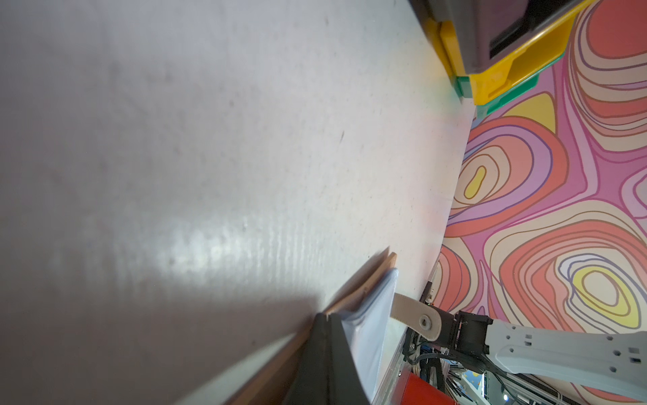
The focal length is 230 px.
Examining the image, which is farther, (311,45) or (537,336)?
(537,336)

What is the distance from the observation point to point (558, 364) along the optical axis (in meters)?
0.30

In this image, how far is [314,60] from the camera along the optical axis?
0.06 m

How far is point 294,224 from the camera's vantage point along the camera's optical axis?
0.07 meters

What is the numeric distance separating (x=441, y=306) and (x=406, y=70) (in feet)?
2.74

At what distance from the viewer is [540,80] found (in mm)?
559

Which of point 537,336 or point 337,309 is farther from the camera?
point 537,336

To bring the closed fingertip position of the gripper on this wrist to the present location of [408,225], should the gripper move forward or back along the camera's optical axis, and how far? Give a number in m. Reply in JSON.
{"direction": "forward", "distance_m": 0.118}

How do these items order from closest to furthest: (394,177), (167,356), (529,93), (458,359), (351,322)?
(167,356) < (351,322) < (394,177) < (458,359) < (529,93)

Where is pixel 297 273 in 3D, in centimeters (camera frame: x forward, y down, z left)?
(7.7, 2.4, 1.0)

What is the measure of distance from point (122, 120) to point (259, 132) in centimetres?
2.4

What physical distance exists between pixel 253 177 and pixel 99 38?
3.0cm

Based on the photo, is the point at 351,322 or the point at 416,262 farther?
the point at 416,262

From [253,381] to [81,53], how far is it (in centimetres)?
8.3

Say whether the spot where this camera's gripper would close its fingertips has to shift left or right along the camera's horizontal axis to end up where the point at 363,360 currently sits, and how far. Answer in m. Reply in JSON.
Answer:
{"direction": "right", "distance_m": 0.021}

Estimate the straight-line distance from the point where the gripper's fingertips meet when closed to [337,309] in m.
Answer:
0.02

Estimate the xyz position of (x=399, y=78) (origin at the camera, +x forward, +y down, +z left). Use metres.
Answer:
(0.112, -0.056, -0.036)

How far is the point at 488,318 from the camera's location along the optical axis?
0.42 m

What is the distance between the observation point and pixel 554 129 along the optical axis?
0.56 m

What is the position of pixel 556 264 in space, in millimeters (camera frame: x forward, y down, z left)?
(583, 158, -598)

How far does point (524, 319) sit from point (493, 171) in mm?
399

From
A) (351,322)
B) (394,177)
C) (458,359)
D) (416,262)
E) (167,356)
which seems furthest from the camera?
(458,359)

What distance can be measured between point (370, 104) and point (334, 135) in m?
0.03

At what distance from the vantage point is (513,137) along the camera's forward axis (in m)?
0.60

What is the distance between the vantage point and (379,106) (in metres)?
0.10

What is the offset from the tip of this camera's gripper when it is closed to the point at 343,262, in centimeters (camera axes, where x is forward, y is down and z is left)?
(1.3, -2.3, -0.9)

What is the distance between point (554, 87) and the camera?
547 mm
